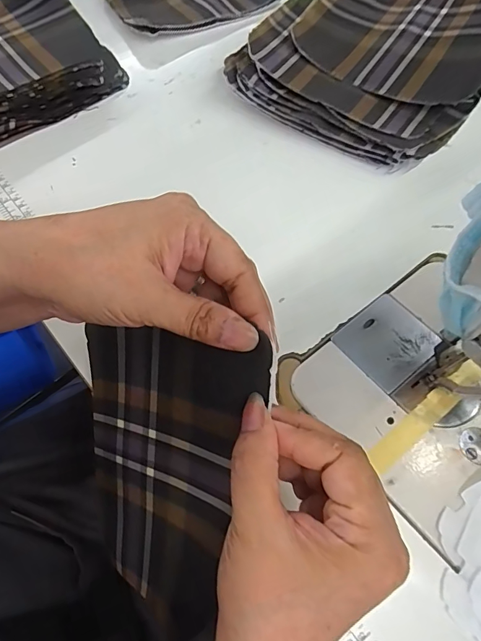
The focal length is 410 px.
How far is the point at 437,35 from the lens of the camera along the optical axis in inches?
17.32

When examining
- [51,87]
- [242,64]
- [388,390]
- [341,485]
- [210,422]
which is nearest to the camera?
[341,485]

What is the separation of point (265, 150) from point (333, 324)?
18.6cm

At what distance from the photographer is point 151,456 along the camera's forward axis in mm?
255

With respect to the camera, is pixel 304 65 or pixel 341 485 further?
pixel 304 65

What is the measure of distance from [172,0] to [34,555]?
0.61 m

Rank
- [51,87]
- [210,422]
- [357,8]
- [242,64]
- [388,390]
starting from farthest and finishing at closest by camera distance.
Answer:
[357,8], [242,64], [51,87], [388,390], [210,422]

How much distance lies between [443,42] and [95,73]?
322mm

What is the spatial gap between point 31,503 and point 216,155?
1.275 feet

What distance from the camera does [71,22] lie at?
41.5 cm

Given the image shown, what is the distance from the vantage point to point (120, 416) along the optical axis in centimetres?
26.5

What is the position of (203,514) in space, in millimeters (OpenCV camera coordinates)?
(-24, 116, 235)

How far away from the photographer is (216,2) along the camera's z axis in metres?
0.52

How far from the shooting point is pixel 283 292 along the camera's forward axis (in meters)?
0.34

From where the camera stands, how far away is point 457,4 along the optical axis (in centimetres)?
44.7

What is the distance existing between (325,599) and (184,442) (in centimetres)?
11.0

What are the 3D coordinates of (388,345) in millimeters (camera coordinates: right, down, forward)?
(103, 21, 325)

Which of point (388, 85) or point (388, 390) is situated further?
point (388, 85)

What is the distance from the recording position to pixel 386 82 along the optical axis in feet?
1.42

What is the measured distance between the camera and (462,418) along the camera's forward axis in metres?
0.30

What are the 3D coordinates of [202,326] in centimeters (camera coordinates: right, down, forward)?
(-2.1, 0.4, 20.1)

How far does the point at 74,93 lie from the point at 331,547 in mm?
429
